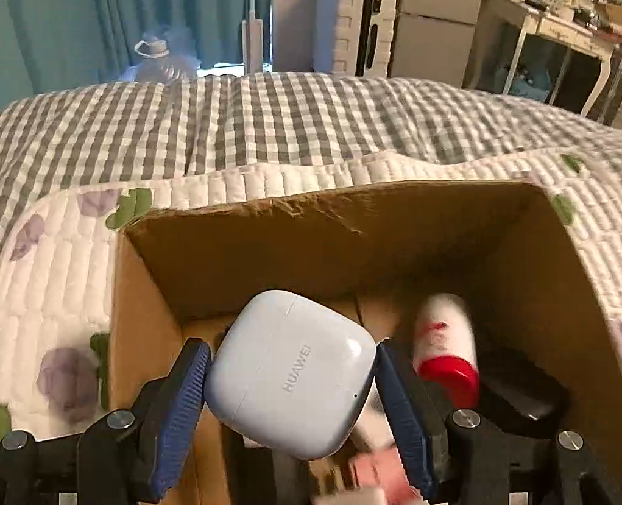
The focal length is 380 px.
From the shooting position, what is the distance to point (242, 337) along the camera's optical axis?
111mm

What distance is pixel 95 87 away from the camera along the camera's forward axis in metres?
0.362

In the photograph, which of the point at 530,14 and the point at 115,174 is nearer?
the point at 115,174

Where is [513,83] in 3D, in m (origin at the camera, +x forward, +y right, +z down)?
(1.604, 1.064, -0.871)

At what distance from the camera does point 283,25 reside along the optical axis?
170.4cm

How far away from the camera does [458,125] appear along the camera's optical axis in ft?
1.189

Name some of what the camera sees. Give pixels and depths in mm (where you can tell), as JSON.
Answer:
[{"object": "open cardboard box", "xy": [428, 210], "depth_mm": 184}, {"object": "white earbud case", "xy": [291, 374], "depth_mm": 106}, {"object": "red cap", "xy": [451, 378]}]

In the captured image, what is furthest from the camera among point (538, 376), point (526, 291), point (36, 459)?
point (526, 291)

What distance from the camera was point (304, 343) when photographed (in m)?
0.111

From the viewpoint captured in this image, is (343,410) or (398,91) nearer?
(343,410)

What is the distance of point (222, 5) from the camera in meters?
1.611

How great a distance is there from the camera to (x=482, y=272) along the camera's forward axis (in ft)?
0.806

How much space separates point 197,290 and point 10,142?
11.86 inches

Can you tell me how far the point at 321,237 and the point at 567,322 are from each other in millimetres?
145

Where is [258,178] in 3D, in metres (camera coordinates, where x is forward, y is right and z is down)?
(0.284, -0.040, -0.057)

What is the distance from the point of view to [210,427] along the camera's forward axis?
199mm

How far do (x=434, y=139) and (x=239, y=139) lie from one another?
0.192m

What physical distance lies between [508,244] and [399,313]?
86mm
